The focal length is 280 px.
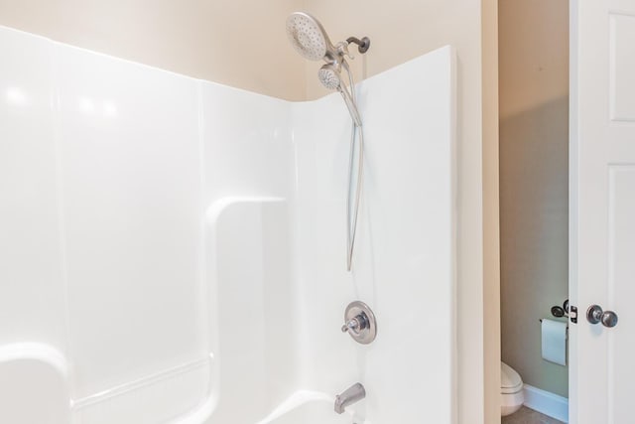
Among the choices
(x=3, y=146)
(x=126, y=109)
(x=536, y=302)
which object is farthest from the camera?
(x=536, y=302)

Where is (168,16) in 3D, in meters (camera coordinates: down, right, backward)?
(-0.81, -0.62, -1.17)

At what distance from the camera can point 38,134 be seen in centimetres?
85

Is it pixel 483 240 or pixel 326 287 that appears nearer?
pixel 483 240

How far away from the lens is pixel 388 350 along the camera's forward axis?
1143 millimetres

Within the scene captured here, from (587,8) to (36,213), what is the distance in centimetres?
204

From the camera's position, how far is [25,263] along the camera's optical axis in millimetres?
828

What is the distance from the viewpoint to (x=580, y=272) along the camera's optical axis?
1.11 metres

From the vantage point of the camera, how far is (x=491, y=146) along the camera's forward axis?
3.25ft

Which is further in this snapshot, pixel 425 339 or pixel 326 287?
pixel 326 287

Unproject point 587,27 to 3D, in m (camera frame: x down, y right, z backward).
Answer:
(-0.71, 1.04, -1.09)

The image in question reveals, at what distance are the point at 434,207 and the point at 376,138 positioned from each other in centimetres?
37

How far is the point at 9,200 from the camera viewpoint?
2.65 feet

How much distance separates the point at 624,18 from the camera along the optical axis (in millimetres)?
1113

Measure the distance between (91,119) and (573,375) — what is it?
2.02m

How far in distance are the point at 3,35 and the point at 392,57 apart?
1.30 meters

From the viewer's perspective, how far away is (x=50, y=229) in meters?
0.87

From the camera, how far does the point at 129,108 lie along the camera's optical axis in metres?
1.01

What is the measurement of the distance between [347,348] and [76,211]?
46.6 inches

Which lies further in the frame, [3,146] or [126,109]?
[126,109]

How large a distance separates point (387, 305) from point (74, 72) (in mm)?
1358

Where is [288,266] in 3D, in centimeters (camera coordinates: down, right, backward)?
(28, -15, -144)

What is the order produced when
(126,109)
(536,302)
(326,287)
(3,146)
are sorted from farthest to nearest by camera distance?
(536,302), (326,287), (126,109), (3,146)
